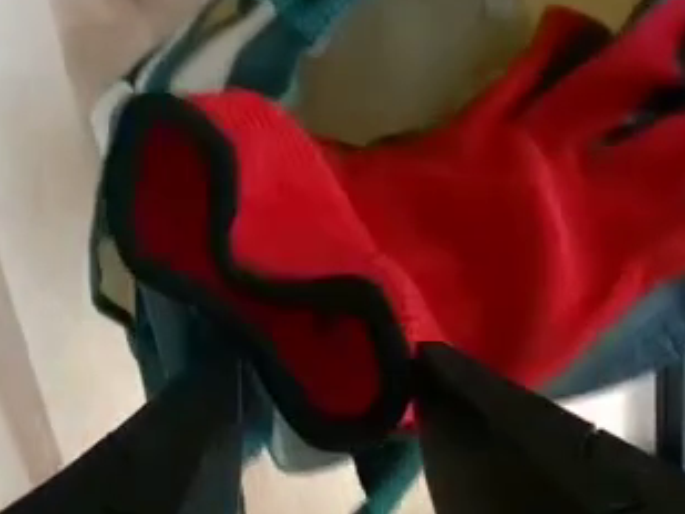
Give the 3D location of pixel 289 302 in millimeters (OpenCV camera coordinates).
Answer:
(-8, 7, 107)

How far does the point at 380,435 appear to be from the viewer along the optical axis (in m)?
0.104

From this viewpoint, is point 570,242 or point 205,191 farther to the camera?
point 570,242

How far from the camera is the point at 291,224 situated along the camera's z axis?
4.54 inches

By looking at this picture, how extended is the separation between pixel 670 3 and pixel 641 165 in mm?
46

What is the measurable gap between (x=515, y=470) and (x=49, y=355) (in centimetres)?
25.9

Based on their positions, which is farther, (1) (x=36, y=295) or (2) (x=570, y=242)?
(1) (x=36, y=295)

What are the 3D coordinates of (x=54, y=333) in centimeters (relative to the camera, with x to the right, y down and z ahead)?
(-12.0, 3.2, 29.0)

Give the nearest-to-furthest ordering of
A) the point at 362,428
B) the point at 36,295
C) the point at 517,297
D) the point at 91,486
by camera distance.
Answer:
the point at 91,486, the point at 362,428, the point at 517,297, the point at 36,295

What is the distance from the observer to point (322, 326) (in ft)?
0.351

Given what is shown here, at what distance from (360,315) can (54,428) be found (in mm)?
241

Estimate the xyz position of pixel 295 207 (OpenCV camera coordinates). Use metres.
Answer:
(-0.008, -0.008, 0.118)

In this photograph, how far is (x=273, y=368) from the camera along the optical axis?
106mm

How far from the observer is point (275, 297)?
0.107 m

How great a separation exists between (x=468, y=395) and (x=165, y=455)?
0.122 feet

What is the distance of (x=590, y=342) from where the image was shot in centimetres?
16.9

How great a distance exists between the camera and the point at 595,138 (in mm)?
202

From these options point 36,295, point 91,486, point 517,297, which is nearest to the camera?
point 91,486

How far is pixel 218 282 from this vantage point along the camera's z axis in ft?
0.361

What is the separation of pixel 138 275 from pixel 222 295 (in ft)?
0.048

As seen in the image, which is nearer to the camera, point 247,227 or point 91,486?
point 91,486

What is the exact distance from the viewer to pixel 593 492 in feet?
0.215

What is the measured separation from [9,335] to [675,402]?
13.79 inches
